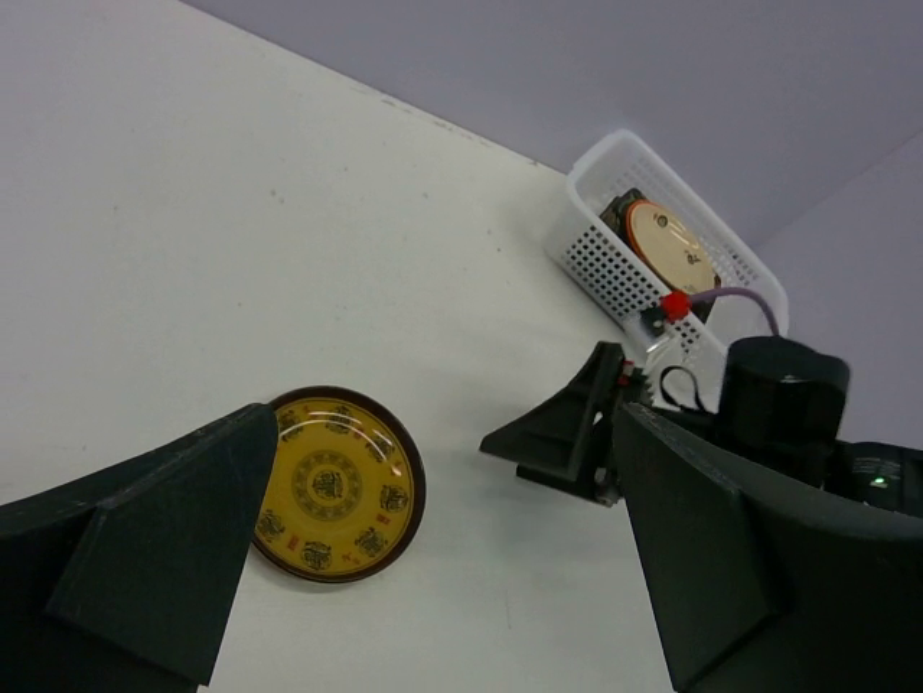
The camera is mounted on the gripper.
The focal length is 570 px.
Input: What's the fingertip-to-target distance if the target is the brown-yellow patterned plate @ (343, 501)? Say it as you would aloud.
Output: three hundred one millimetres
